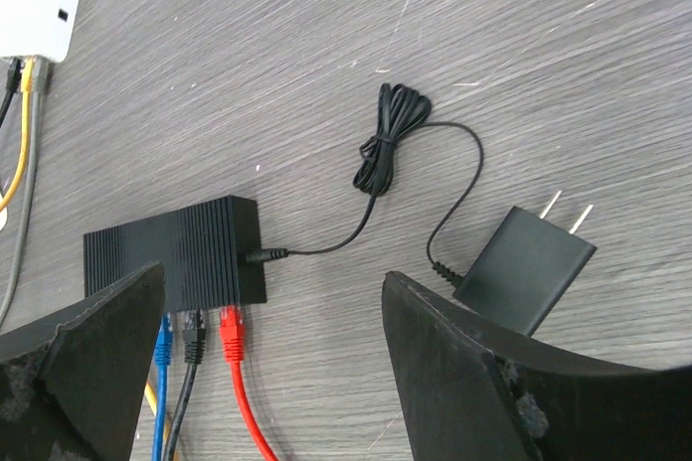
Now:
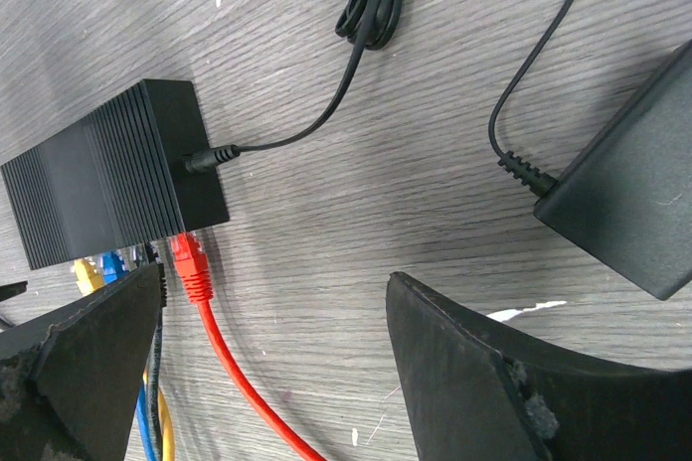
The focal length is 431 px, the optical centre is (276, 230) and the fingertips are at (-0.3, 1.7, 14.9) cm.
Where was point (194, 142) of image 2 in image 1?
[252, 243]
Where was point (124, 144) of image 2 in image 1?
[203, 234]
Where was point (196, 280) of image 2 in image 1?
[234, 343]
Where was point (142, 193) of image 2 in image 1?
[209, 271]
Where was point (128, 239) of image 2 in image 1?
[188, 305]
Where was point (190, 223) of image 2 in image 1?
[242, 298]
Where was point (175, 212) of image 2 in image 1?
[234, 288]
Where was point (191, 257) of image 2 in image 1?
[234, 325]
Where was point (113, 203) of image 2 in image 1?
[182, 276]
